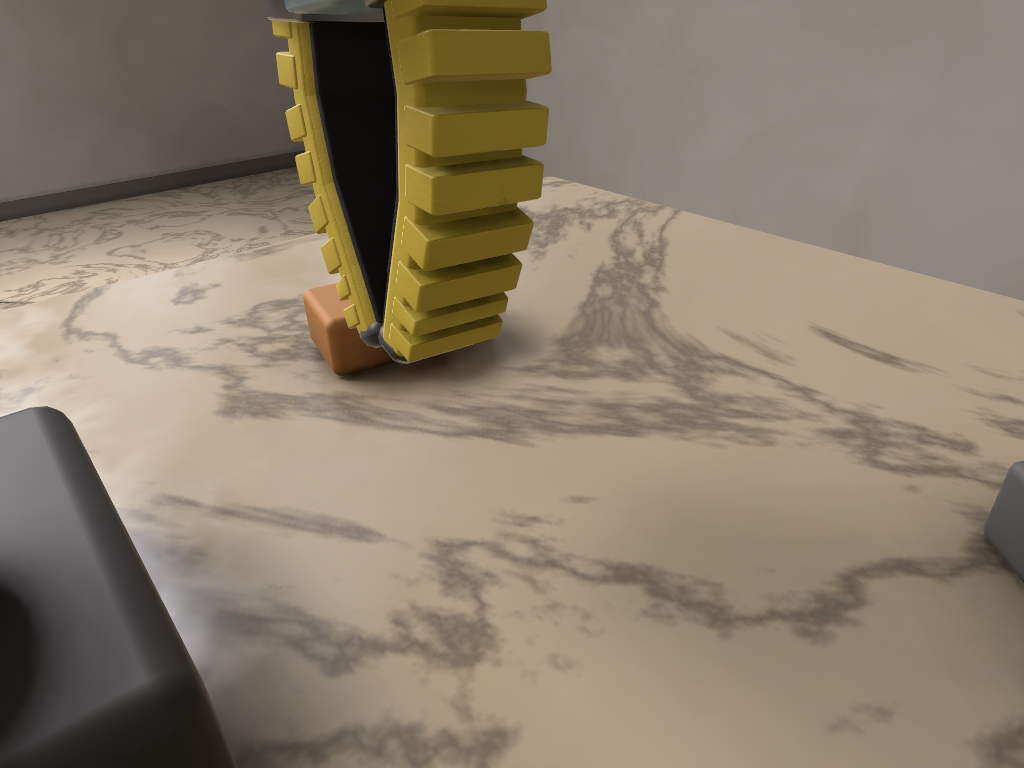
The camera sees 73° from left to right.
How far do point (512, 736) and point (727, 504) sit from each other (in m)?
0.107

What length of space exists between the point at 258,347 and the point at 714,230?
30.4cm

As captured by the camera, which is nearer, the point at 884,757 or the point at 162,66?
the point at 884,757

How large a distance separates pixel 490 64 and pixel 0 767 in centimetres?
15.0

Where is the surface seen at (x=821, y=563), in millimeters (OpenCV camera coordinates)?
(92, 53, 204)

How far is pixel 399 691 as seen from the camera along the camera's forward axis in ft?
0.561

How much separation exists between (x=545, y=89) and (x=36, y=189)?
242.8 cm

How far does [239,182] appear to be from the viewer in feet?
12.151

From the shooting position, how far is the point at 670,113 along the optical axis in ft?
8.360

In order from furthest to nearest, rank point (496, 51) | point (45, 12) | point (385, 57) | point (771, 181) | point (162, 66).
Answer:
1. point (162, 66)
2. point (45, 12)
3. point (771, 181)
4. point (385, 57)
5. point (496, 51)

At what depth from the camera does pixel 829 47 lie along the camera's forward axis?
2.043m

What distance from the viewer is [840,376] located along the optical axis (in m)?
0.297

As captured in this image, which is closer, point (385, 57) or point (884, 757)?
point (884, 757)

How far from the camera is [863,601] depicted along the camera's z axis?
0.629 ft

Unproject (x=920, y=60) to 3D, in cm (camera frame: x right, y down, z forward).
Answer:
(111.4, -88.2, 187.5)

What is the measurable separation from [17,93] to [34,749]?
12.741 feet

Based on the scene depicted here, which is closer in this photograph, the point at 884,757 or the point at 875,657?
the point at 884,757

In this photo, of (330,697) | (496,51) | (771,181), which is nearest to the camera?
(496,51)

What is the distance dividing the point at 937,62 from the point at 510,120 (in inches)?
86.53

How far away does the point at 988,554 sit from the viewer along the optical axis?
0.675ft

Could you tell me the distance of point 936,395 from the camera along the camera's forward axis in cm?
28.2

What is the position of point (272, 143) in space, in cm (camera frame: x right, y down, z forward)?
(-134.3, -134.8, 385.5)

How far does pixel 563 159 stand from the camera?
306.1cm
